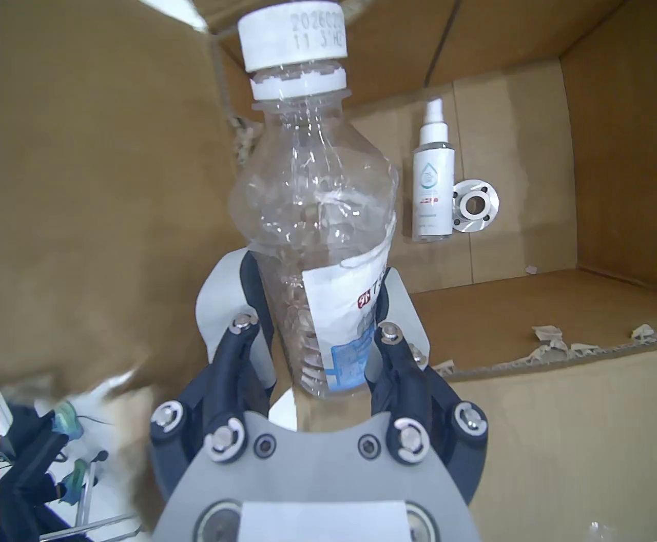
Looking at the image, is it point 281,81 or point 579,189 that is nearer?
point 281,81

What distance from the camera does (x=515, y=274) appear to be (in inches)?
10.69

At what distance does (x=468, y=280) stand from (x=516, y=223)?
0.080 m

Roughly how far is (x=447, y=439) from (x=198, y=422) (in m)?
0.073

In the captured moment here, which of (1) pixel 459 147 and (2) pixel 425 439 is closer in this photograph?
(2) pixel 425 439

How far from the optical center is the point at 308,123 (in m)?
0.083

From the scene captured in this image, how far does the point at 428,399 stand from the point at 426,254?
24.5 cm

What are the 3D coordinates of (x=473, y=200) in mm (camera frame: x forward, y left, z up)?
(255, -163, 78)

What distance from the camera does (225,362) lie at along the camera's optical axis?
7.9cm

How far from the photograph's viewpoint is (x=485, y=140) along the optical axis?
25.1 cm

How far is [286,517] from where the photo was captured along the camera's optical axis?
0.049 m

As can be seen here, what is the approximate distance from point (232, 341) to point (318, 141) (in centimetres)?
7.6

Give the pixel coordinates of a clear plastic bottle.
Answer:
[313, 206]

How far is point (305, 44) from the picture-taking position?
0.071 m

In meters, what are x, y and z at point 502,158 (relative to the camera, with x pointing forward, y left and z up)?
(0.251, -0.195, 0.123)

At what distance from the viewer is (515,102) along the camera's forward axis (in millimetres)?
238

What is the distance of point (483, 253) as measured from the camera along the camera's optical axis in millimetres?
275

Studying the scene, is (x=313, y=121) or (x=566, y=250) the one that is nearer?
(x=313, y=121)
